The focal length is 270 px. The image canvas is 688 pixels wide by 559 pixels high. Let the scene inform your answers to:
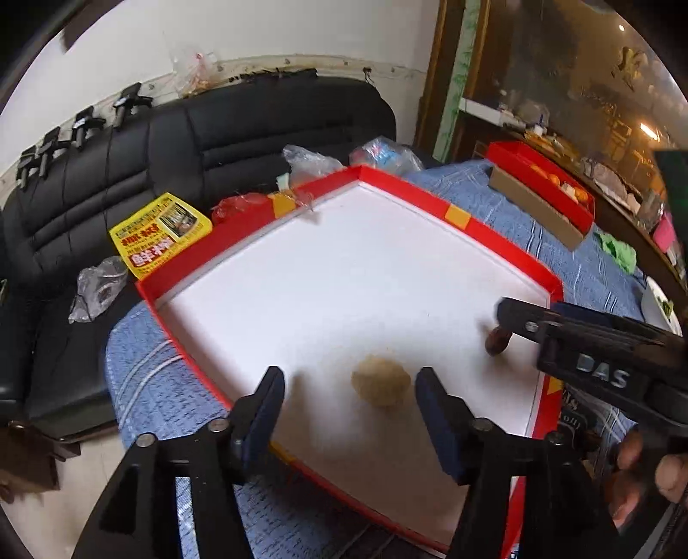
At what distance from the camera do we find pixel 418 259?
0.729ft

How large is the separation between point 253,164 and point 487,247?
34.39 inches

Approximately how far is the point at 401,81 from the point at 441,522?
5.573ft

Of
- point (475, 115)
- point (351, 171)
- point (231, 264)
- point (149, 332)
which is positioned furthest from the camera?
point (475, 115)

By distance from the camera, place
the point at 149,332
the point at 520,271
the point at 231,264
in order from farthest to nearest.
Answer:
the point at 520,271 > the point at 231,264 > the point at 149,332

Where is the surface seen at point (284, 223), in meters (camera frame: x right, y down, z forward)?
(-0.055, -0.073, 0.224)

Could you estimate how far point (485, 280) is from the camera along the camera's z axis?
222 mm

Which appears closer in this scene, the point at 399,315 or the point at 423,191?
the point at 399,315

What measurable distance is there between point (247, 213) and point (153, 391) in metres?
0.143

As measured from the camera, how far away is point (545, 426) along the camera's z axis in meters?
0.124

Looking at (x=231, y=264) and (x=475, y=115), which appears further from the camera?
(x=475, y=115)

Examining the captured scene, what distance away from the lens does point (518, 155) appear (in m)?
0.473

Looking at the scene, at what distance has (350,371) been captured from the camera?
150mm

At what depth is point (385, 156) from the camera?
805 mm

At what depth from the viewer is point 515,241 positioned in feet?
0.938

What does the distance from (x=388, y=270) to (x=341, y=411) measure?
117 mm

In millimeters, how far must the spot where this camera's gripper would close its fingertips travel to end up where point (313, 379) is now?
23

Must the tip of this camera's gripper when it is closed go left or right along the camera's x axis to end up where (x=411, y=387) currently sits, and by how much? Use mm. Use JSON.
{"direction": "right", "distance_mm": 39}

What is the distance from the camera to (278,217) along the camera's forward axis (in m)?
0.215

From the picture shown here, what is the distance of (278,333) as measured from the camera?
0.158 metres

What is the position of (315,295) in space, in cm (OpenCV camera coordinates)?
(-2.1, -0.7, 18.0)

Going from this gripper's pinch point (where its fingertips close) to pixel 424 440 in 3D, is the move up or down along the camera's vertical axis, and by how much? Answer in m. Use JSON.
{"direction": "down", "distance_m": 0.041}

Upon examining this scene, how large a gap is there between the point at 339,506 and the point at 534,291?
10.31 inches

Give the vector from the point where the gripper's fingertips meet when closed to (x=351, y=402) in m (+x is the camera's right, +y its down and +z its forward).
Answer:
(0.003, 0.018, 0.008)

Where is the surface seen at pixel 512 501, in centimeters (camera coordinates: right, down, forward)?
(9.8, 11.5, 9.9)

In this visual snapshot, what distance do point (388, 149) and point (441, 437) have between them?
3.091ft

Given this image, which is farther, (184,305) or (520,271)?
(520,271)
